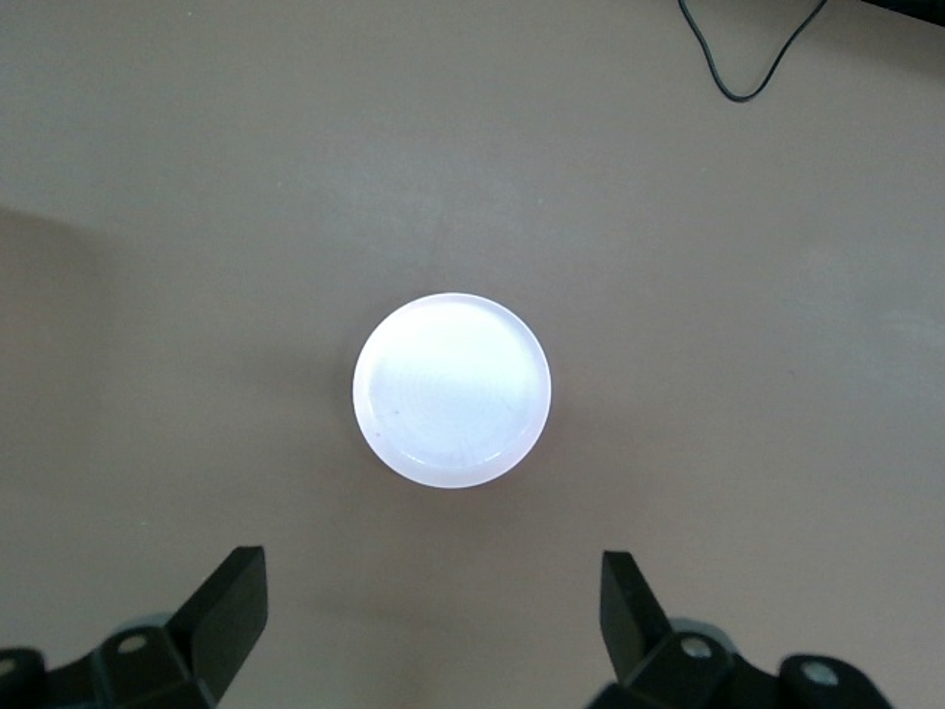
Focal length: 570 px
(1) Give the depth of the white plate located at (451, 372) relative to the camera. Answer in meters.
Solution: The camera is 0.546 meters from the white plate located at (451, 372).
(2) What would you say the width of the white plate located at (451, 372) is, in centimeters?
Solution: Something like 18.6 centimeters.
